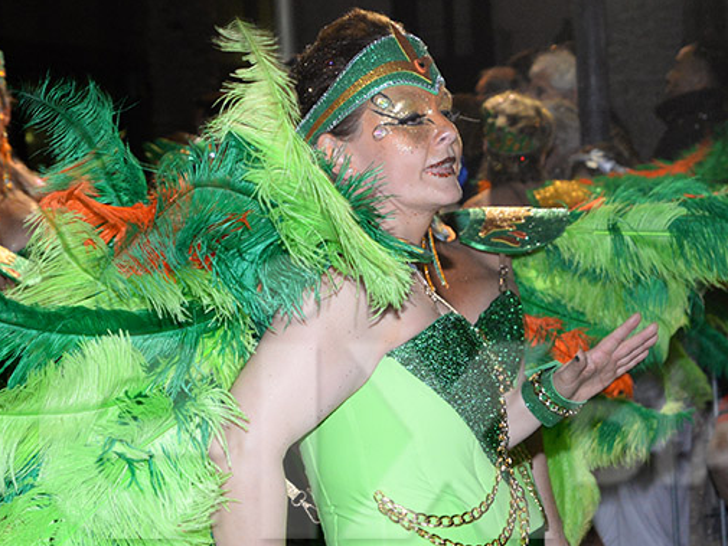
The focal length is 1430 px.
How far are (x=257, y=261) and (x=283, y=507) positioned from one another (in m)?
0.37

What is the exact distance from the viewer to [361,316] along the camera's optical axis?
84.3 inches

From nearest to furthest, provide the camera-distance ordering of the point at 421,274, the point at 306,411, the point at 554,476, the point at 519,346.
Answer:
the point at 306,411 < the point at 421,274 < the point at 519,346 < the point at 554,476

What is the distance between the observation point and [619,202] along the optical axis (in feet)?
12.4

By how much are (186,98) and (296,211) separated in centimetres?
1099

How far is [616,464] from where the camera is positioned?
13.6ft

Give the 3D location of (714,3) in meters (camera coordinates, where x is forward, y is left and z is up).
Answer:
(9.13, -2.25, 1.73)

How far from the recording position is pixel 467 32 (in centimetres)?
732

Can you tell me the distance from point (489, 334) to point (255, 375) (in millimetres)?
1227

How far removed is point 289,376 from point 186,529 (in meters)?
0.28

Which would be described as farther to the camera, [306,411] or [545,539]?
[545,539]

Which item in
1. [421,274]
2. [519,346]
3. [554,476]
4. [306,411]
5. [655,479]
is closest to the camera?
[306,411]

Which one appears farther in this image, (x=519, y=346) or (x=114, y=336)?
(x=519, y=346)

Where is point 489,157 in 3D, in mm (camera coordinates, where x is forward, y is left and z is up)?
(4802, -422, 388)

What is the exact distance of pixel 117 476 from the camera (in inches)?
85.3

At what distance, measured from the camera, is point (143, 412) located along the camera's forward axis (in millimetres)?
2223

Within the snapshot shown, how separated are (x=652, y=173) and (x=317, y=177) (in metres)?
2.46

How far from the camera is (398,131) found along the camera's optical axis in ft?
7.80

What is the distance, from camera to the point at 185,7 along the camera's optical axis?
13.4 metres

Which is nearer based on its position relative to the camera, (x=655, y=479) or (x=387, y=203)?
(x=387, y=203)

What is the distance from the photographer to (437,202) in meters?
2.33

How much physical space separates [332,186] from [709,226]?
186 cm

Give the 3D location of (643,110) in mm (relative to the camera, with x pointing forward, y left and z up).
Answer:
(7316, -1439, 839)
